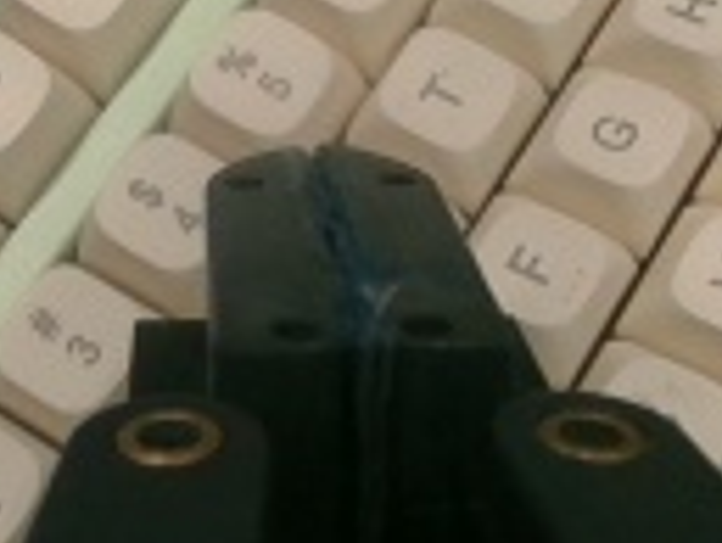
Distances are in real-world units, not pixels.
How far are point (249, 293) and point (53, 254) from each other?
53 mm

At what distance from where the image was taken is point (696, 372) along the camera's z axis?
12.6 cm

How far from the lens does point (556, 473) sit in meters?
0.075

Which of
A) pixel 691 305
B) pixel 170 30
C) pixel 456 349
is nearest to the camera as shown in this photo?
pixel 456 349

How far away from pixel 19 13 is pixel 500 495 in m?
0.093

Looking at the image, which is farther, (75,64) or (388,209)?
(75,64)

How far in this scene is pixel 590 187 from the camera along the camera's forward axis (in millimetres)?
135

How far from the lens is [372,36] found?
0.471 feet

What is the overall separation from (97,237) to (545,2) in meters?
0.058

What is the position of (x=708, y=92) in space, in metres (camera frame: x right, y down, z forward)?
(0.038, -0.020, 0.141)

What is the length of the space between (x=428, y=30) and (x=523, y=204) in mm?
24

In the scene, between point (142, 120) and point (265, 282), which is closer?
point (265, 282)

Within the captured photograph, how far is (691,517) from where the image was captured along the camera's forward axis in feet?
0.234

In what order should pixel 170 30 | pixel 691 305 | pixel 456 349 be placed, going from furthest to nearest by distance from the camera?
pixel 170 30 > pixel 691 305 > pixel 456 349

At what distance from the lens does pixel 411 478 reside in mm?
85

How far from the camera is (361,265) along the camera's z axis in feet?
0.310

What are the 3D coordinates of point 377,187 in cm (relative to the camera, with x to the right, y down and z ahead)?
(0.1, -0.7, 10.7)

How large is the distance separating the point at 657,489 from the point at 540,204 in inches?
2.61

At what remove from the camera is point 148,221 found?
132mm

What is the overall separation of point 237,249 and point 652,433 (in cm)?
3.5

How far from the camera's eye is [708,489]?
74 millimetres

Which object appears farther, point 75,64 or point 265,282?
point 75,64

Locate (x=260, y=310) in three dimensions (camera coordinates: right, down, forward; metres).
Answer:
(-0.008, 0.003, 0.088)
